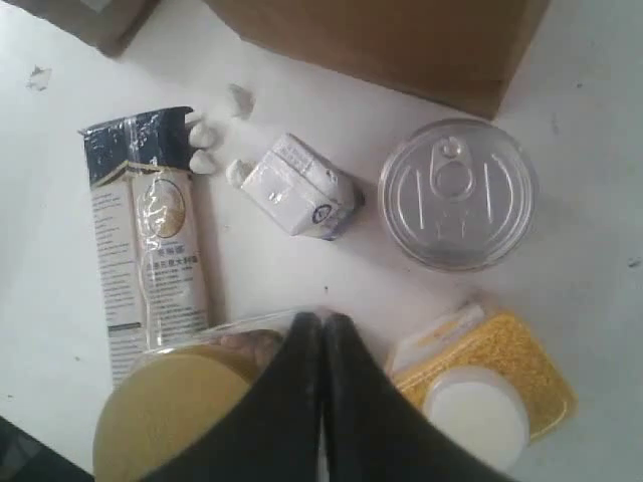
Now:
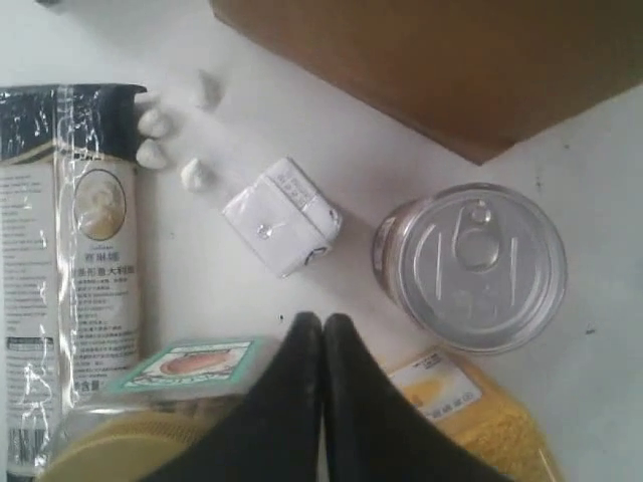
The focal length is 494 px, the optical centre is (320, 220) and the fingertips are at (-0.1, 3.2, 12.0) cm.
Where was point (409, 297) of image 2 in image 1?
[395, 232]
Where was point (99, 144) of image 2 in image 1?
[159, 158]
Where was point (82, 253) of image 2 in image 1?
[155, 250]
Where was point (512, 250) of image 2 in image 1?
[486, 174]
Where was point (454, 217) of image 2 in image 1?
[427, 155]
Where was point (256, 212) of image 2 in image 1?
[267, 183]
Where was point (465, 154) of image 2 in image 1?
[469, 110]
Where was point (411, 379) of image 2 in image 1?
[439, 323]
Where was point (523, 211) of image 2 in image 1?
[490, 137]
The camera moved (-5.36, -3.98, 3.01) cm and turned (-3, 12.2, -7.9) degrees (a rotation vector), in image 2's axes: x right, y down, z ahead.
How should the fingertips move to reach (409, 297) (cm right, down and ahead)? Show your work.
Match in image 1: (395, 232)
Lens distortion: small
With the camera's turn undone = (395, 232) rotated by (3, -12.2, 7.9) degrees = (289, 209)
Parallax in x = 289 - 409 = -120 px
Pixels from centre = 289 - 320 = -31 px
Depth = (focal length * move right - pixels from centre * move ahead) / parallax = (494 * (-5.36) - (-31) * 3.01) / (-120) = (-2647.84 - (-93.31)) / (-120) = -2554.53 / (-120) = 21.3 cm
Right of the camera = (x - centre x) * depth / focal length = (409 - 320) * 21.3 / 494 = 3.8 cm
Down from the camera = (y - centre y) * depth / focal length = (297 - 220) * 21.3 / 494 = 3.3 cm
From the fingertips = (right, down, depth) - fingertips = (3.8, 3.3, 21.3) - (-0.1, 3.2, 12.0) = (3.9, 0.1, 9.3) cm
Between the fingers? no
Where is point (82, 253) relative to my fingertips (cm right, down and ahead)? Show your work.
Match in image 1: (155, 250)
Lens distortion: small
With the camera's turn undone = (155, 250) rotated by (3, -12.2, 7.9) degrees = (26, 193)
Parallax in y = 193 - 253 = -60 px
Pixels from centre = 193 - 220 = -27 px
Depth = (focal length * move down - pixels from centre * move ahead) / parallax = (494 * (-3.98) - (-27) * 3.01) / (-60) = (-1966.12 - (-81.27)) / (-60) = -1884.85 / (-60) = 31.4 cm
Right of the camera: about -15.0 cm
Down from the camera: about 2.1 cm
From the fingertips = (right, down, depth) - fingertips = (-15.0, 2.1, 31.4) - (-0.1, 3.2, 12.0) = (-14.9, -1.1, 19.4) cm
Between the fingers? no
